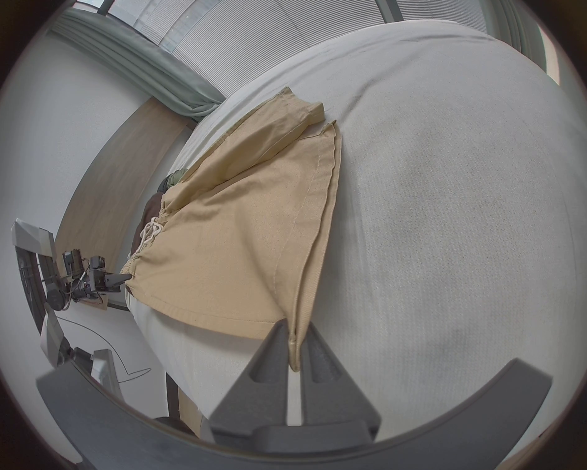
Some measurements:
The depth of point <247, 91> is 24.6 inches.
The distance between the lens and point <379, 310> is 3.7 inches.
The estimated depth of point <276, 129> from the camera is 7.9 inches.
